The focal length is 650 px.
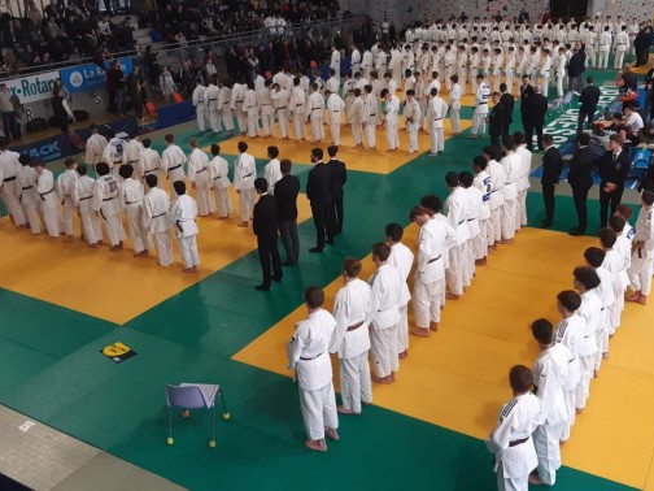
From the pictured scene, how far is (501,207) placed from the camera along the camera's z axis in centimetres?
1096

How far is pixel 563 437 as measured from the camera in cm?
659

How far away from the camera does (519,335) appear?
8.64 meters

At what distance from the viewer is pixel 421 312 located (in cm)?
852

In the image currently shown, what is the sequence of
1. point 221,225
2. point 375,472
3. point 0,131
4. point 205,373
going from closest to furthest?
point 375,472 < point 205,373 < point 221,225 < point 0,131

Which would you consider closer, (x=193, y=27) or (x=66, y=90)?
(x=66, y=90)

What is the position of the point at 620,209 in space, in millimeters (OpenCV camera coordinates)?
(3821, -464, 8282)

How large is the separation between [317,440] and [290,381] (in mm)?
1335

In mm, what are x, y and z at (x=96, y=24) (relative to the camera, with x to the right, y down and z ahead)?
(-8277, -7964, 23647)

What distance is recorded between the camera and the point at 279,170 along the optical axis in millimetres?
11682

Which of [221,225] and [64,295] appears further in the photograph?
[221,225]

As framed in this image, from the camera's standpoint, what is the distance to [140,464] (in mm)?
6936

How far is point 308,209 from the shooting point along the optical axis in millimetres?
13431

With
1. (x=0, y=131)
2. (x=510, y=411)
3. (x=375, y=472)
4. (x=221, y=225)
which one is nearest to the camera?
(x=510, y=411)

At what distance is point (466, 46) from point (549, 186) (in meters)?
13.5

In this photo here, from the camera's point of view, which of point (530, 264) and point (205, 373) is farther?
point (530, 264)

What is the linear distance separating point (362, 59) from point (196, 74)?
6.55 metres

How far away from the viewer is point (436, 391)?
7.64 meters

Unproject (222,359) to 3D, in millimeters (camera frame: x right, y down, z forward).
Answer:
(-1384, 1507, 8661)

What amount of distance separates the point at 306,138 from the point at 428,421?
12.5m

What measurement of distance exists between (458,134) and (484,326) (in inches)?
400

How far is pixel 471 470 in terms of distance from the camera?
648 cm

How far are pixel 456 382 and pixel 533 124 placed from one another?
30.6ft
